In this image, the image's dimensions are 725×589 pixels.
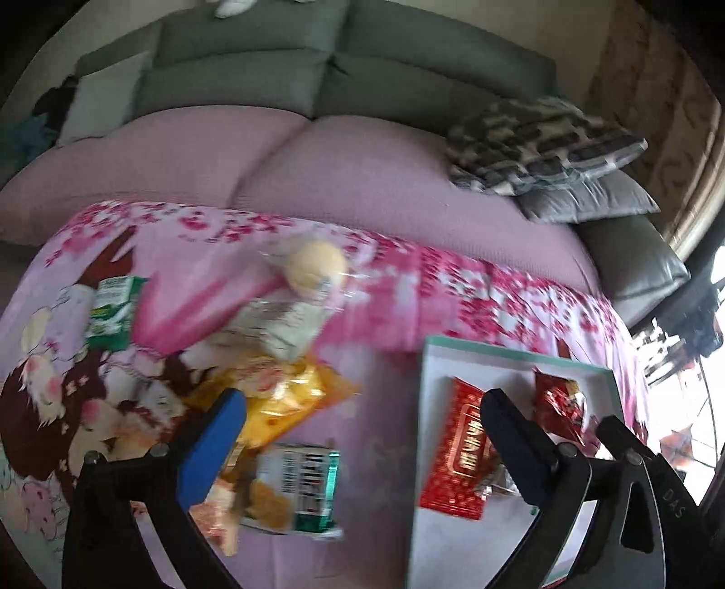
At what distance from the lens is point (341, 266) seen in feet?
0.830

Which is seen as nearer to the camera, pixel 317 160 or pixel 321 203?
pixel 321 203

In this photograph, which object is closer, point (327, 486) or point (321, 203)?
point (327, 486)

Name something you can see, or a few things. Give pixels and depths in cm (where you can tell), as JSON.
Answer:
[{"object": "white packet", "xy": [281, 324], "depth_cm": 19.8}, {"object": "green-and-white packet", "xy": [298, 489], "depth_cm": 14.6}, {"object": "tray", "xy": [498, 351], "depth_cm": 23.9}, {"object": "yellow packet", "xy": [281, 399], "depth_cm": 16.0}, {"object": "round cake", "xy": [314, 269], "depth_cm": 24.1}, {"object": "green carton", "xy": [113, 308]}]

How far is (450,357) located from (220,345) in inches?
8.07

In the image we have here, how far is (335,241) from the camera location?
32.1cm

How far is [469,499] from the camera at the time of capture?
0.168m

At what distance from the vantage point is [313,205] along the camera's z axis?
1.207 feet

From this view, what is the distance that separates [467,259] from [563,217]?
306mm

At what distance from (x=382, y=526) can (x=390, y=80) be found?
0.972 meters

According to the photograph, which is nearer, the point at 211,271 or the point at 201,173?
the point at 211,271

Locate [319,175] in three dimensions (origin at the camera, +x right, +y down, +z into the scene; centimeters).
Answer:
(-6.7, -21.8, 40.3)

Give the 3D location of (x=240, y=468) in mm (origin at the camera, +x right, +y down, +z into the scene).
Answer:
(-80, 104, 150)

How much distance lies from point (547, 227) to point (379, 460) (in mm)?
527

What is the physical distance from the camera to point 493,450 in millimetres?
191

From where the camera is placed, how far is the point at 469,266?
350mm

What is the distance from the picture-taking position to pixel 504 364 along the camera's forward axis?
0.251 meters

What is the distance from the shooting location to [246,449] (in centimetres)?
15.0
